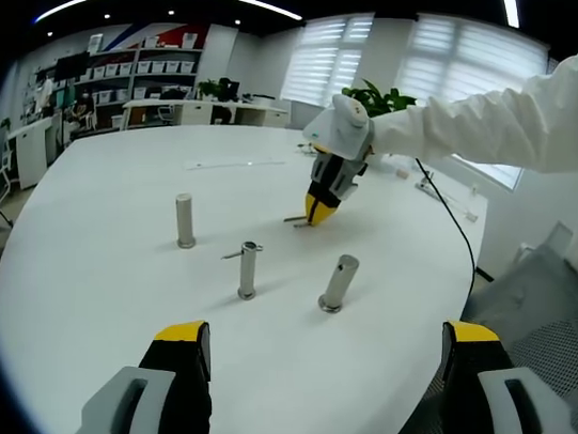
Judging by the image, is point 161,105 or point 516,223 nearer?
point 516,223

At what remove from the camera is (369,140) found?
0.280m

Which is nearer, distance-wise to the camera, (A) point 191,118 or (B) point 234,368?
(B) point 234,368

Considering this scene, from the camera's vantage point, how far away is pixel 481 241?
19.38 inches

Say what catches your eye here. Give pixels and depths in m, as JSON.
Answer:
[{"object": "white sleeve", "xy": [500, 126], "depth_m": 0.184}]

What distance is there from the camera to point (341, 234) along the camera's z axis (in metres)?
0.367

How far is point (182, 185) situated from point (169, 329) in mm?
372

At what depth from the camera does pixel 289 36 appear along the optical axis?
355.0cm

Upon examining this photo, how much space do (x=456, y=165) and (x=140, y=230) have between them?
2484 millimetres

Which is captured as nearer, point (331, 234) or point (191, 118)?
point (331, 234)

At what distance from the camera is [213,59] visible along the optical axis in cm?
392.0

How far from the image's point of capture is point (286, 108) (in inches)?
144.95

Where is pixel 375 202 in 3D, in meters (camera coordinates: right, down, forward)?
(0.215, -0.038, 0.537)

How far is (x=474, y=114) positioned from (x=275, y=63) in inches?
191.23

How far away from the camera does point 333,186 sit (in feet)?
1.060

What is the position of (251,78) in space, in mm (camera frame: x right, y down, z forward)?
(-998, -3276, 4633)

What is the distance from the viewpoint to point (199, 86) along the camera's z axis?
2733 millimetres

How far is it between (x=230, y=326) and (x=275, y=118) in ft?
10.739
